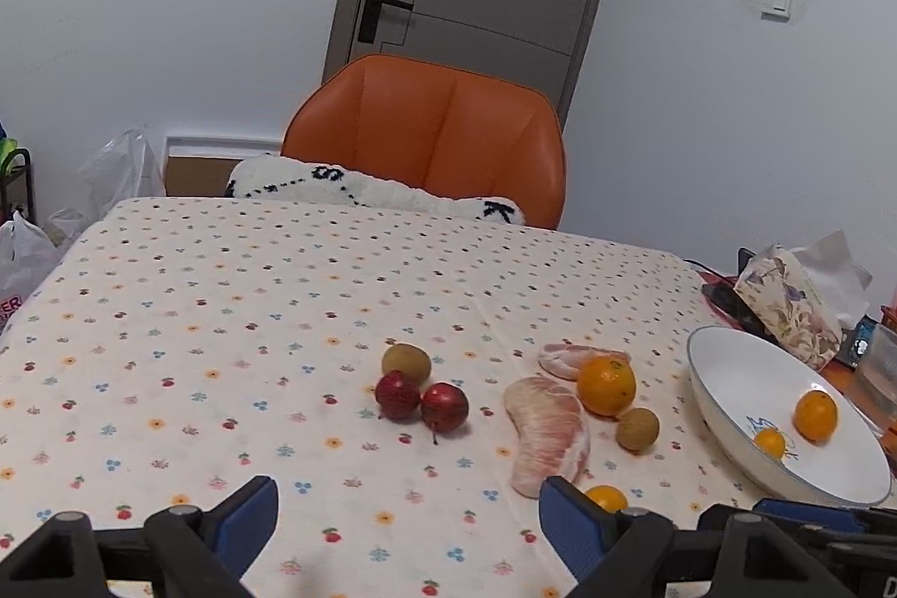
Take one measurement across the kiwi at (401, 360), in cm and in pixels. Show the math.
True size ≈ 2.8 cm
Opposite edges: (383, 354), (430, 371)
Apparent size = √((430 − 383)² + (371 − 354)²) = 50 px
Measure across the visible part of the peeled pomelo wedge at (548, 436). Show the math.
True size ≈ 3.5 cm
Opposite edges: (517, 439), (582, 434)
Apparent size = √((582 − 517)² + (439 − 434)²) = 65 px
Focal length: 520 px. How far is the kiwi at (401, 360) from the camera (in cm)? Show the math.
Distance from the camera = focal length × true size ÷ apparent size = 520 × 2.8 ÷ 50 = 29.1 cm
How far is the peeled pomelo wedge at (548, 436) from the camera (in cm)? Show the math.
Distance from the camera = focal length × true size ÷ apparent size = 520 × 3.5 ÷ 65 = 28.0 cm
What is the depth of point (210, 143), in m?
1.512
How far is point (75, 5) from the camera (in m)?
1.086
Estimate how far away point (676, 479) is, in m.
0.279
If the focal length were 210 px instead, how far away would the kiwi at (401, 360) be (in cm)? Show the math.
Distance from the camera = focal length × true size ÷ apparent size = 210 × 2.8 ÷ 50 = 11.8 cm
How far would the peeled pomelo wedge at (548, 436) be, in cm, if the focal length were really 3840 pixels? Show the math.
Distance from the camera = focal length × true size ÷ apparent size = 3840 × 3.5 ÷ 65 = 206.8 cm
